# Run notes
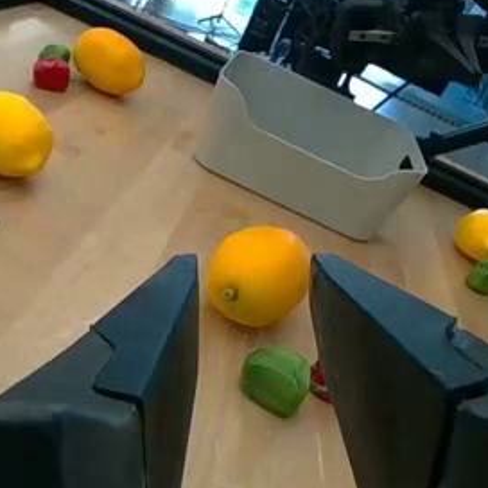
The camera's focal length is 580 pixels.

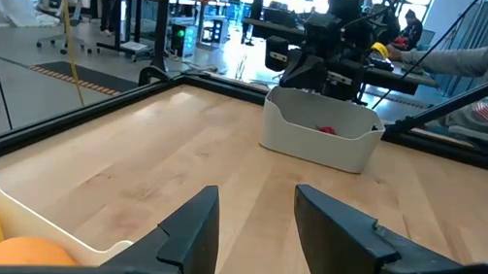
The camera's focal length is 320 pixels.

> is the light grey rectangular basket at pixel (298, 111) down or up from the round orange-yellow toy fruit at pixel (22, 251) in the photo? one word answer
up
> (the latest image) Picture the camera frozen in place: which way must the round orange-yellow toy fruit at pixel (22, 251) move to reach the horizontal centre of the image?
right
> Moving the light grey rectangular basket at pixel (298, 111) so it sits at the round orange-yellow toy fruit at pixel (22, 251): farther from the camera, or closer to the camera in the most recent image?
closer
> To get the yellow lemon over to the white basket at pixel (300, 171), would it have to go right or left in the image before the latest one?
left
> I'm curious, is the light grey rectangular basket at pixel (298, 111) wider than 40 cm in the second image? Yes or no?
no
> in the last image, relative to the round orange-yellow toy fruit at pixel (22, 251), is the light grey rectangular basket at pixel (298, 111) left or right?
right
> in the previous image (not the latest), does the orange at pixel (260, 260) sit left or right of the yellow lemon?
left
